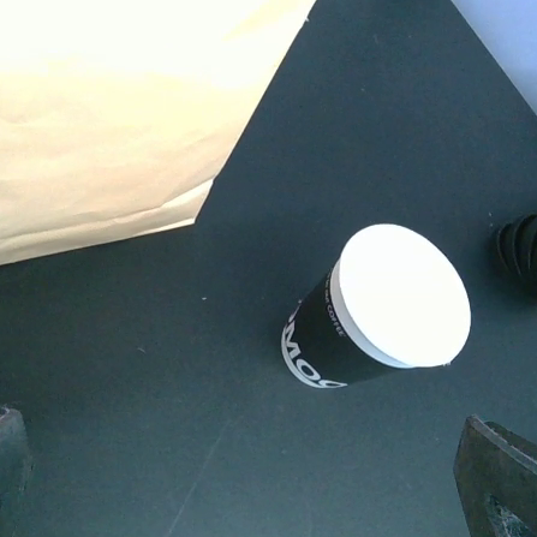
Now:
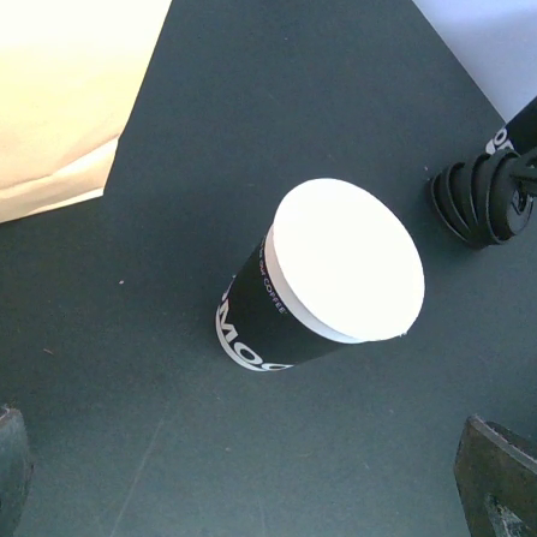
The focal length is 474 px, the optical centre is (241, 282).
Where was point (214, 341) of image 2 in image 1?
[279, 356]
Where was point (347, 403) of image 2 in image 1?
[395, 425]
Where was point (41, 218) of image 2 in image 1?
[144, 239]
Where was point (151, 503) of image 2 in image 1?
[215, 488]
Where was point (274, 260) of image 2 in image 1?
[338, 290]
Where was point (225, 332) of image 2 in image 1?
[289, 349]
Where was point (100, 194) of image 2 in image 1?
[192, 222]
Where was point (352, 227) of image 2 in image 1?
[408, 268]
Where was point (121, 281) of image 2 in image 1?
[204, 297]
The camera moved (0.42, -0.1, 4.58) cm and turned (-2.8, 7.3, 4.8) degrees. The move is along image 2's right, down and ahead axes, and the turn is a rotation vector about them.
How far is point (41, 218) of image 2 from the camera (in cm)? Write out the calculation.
Same point in image 1: (144, 239)
Lens distortion: small
Without the rotation = (144, 239) rotated by (2.8, -7.3, -4.8) degrees = (74, 225)
Disparity in x = 74 - 41 = 33 px
Pixels from centre = 74 - 241 = -167 px
Depth = (focal length * move right - pixels from centre * move ahead) / disparity = (474 * 0.42 - (-167) * 4.58) / 33 = (199.08 - (-764.86)) / 33 = 963.94 / 33 = 29.2 cm
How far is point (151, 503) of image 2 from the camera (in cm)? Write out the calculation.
Same point in image 1: (215, 488)
Lens distortion: small
Without the rotation = (215, 488) rotated by (2.8, -7.3, -4.8) degrees = (171, 467)
Disparity in y = 467 - 503 = -36 px
Pixels from centre = 467 - 282 = 185 px
Depth = (focal length * move down - pixels from centre * move ahead) / disparity = (474 * (-0.1) - 185 * 4.58) / (-36) = (-47.4 - 847.3) / (-36) = -894.7 / (-36) = 24.9 cm
